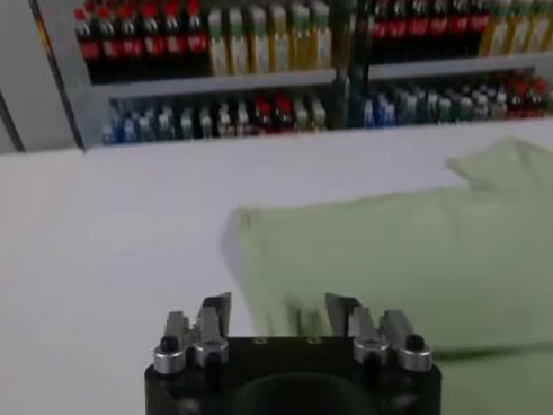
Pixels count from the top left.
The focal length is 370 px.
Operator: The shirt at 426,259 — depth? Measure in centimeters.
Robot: Close to 41.7 cm.
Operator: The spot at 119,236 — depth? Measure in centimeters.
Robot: Close to 45.6 cm.
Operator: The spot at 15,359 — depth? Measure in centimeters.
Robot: Close to 31.6 cm.
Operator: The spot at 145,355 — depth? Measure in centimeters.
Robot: Close to 32.1 cm.
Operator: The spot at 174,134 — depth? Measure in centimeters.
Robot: Close to 137.3 cm.
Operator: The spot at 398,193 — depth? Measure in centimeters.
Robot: Close to 52.4 cm.
